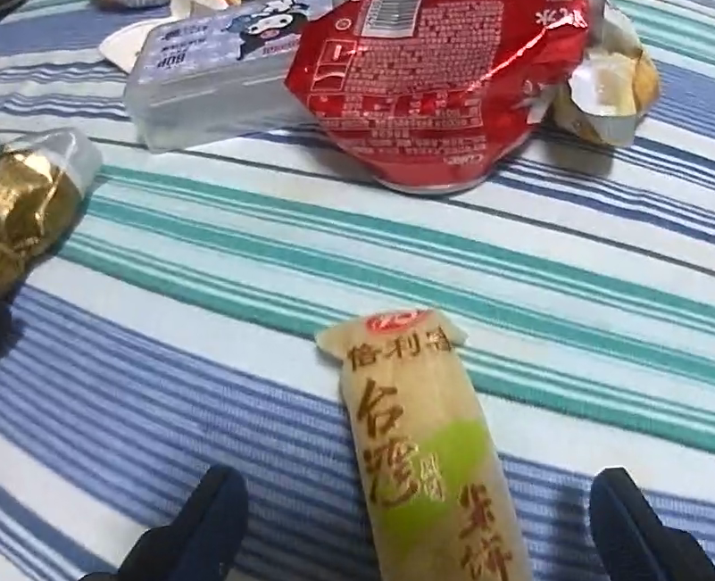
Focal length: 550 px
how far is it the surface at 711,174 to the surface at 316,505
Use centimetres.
18.3 centimetres
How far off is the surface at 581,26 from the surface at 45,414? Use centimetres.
20.9 centimetres
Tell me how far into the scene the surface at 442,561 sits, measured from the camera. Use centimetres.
10.4 centimetres
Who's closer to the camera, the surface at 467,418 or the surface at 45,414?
The surface at 467,418
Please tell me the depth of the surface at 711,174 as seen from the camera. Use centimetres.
17.7 centimetres
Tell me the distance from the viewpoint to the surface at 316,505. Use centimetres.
13.1 centimetres
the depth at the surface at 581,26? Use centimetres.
14.7 centimetres
